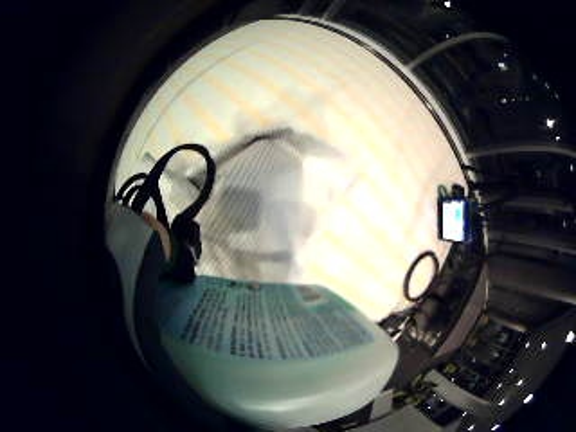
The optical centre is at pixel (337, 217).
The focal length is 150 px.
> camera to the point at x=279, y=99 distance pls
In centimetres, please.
19.0 cm
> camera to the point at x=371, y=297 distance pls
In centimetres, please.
30.2 cm
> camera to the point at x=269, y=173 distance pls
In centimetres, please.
20.1 cm
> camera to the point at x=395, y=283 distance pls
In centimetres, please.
32.3 cm
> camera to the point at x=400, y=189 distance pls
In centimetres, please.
29.5 cm
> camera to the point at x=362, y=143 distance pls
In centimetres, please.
25.4 cm
